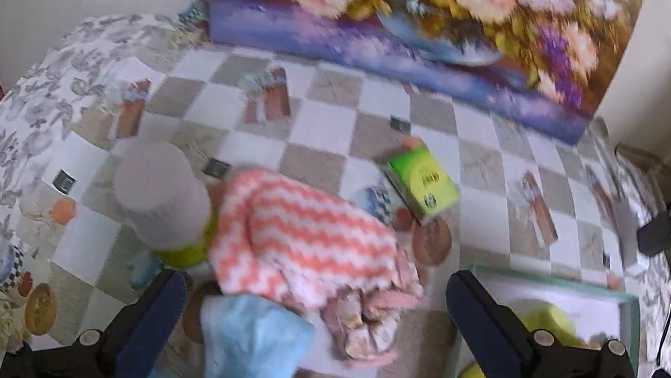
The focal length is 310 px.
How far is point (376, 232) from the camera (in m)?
0.231
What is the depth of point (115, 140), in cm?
28.9
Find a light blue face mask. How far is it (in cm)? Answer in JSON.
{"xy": [255, 343], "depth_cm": 17.8}
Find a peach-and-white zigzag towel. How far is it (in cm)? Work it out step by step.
Pixel: (289, 241)
Edge pixels: (218, 225), (396, 267)
Size in pixels = √((396 - 218)² + (267 - 225)²) = 183 px
True size ≈ 13.3 cm
Depth = focal length · true size / size in pixels = 310 · 13.3 / 183 = 22.5 cm
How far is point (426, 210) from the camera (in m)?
0.254
